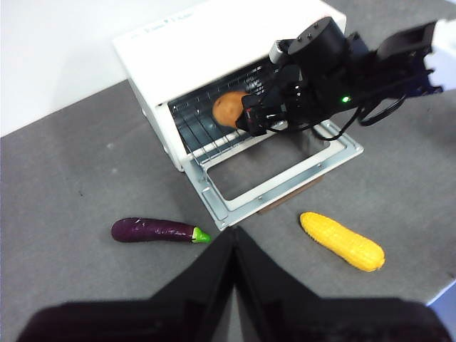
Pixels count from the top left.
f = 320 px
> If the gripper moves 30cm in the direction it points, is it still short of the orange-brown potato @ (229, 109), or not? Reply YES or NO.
YES.
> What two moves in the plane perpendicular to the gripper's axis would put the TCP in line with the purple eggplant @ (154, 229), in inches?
Left 5.2in / down 8.2in.
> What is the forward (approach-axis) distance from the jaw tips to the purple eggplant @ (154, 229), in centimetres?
36.7cm.
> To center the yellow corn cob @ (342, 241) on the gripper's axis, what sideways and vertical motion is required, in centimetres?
Right 16.2cm / down 19.8cm.
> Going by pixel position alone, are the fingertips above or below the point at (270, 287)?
Above.
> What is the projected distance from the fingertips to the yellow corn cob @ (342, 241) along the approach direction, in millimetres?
314mm.
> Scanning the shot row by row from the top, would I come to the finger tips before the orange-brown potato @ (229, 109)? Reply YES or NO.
NO.
